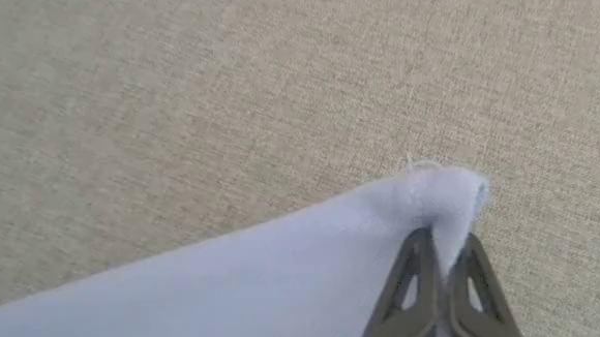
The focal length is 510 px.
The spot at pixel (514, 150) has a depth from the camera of 0.16 m.
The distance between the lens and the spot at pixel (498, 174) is 0.15 m.
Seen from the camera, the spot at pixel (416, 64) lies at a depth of 0.18 m.
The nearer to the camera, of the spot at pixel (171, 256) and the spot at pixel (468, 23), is the spot at pixel (171, 256).
